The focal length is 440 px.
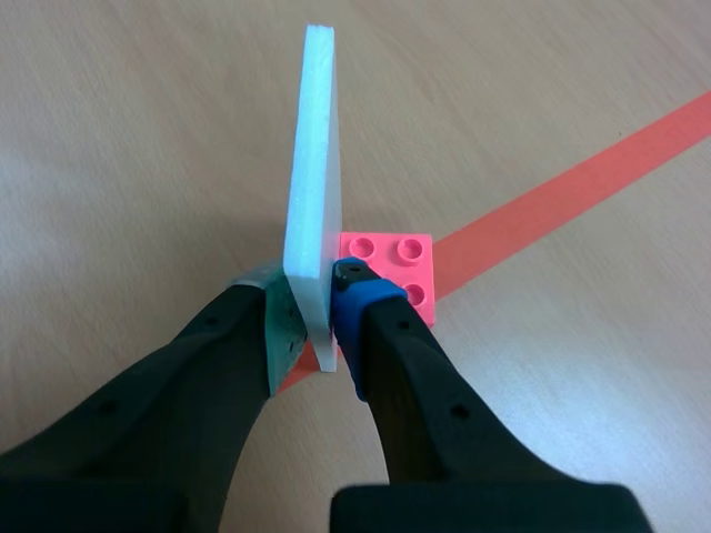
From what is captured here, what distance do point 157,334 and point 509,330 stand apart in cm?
13.1

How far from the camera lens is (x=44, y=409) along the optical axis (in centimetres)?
14.0

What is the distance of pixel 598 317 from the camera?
17.8 centimetres

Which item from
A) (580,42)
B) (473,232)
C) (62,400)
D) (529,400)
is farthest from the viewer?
(580,42)

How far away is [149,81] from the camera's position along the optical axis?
0.19m

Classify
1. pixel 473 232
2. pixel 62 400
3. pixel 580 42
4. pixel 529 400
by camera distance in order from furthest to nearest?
pixel 580 42 → pixel 473 232 → pixel 529 400 → pixel 62 400

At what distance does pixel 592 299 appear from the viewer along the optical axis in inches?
7.09

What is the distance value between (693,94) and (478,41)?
0.398ft

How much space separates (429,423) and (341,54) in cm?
19.5

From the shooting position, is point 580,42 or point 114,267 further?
point 580,42

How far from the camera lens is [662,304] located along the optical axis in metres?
0.18

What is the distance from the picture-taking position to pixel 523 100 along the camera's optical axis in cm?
21.4

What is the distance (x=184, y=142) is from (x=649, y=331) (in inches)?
8.25

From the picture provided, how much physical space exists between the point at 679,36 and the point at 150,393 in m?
0.32

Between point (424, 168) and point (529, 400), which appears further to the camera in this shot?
point (424, 168)

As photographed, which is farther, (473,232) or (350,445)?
(473,232)

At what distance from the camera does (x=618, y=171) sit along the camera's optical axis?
206 mm

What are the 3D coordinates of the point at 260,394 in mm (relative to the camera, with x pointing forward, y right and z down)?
(104, -24, 31)

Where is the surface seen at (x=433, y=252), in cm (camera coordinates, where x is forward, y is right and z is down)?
(17.8, 2.9, -0.5)

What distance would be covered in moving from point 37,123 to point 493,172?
0.641ft

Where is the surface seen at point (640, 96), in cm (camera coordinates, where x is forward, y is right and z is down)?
(22.6, 14.6, -8.9)

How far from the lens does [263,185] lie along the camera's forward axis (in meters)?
0.18

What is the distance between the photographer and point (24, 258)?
15.6cm
